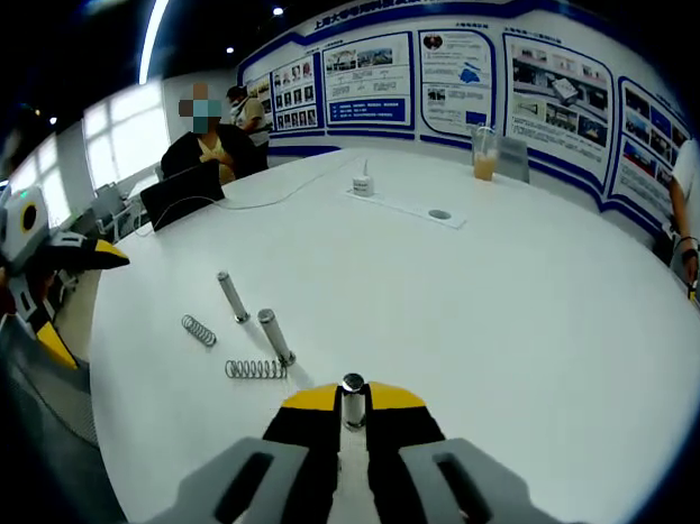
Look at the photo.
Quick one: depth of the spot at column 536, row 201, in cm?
Estimated at 51.8 centimeters.
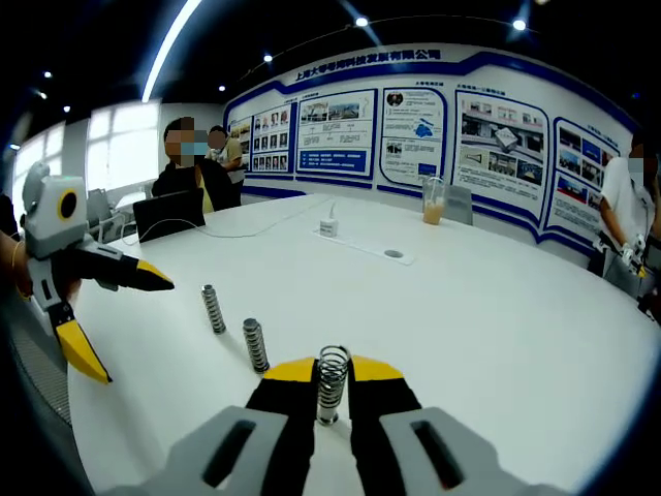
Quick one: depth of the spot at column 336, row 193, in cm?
Estimated at 262.1 centimeters.
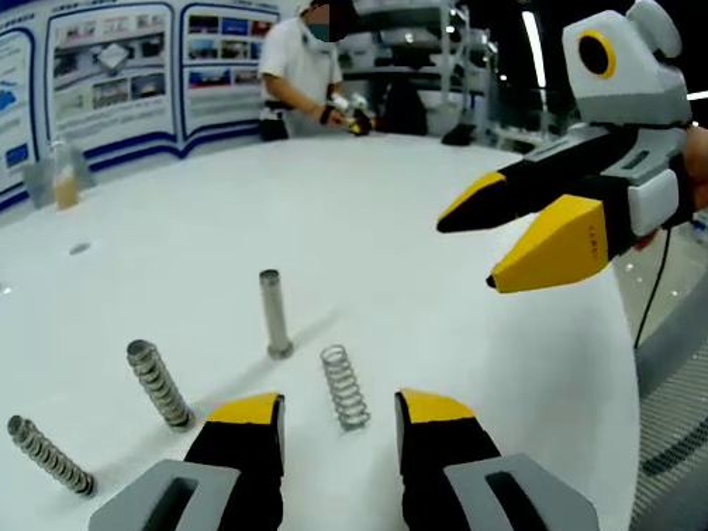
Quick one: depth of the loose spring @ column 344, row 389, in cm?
Estimated at 15.1 centimeters.
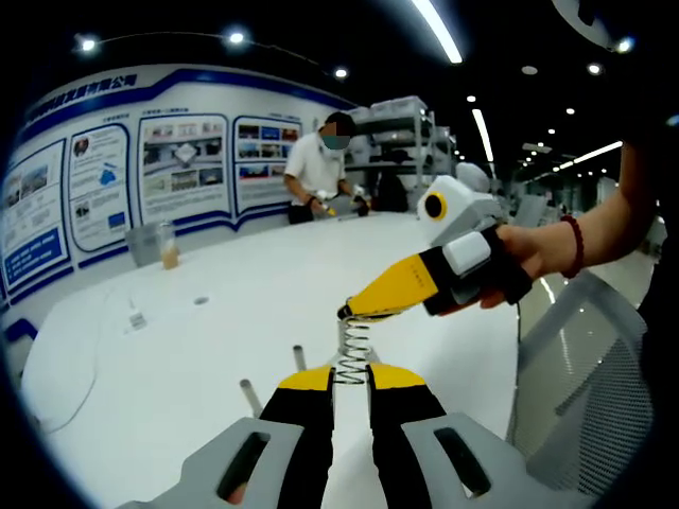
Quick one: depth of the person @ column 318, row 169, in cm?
Estimated at 149.4 centimeters.
